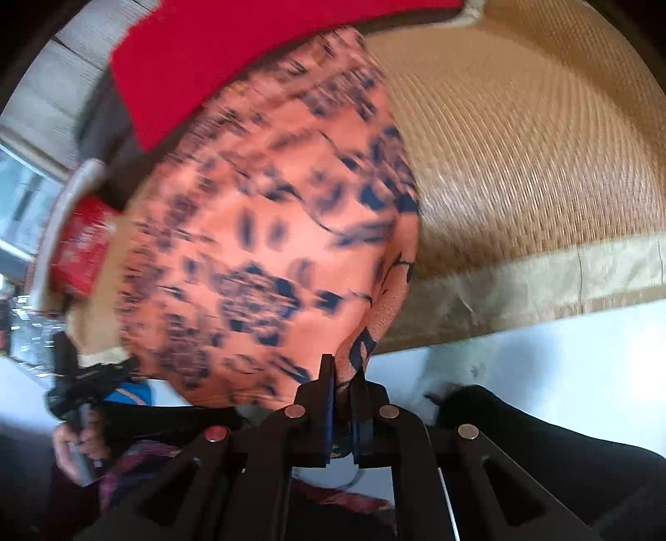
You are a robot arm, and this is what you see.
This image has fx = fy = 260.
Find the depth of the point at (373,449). I'd say 62 mm.
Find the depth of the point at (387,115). I'd say 153 mm.
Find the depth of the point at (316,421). I'd say 71 mm.
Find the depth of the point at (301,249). I'd say 156 mm.
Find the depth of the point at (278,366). I'd say 174 mm.
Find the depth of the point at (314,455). I'd say 61 mm.
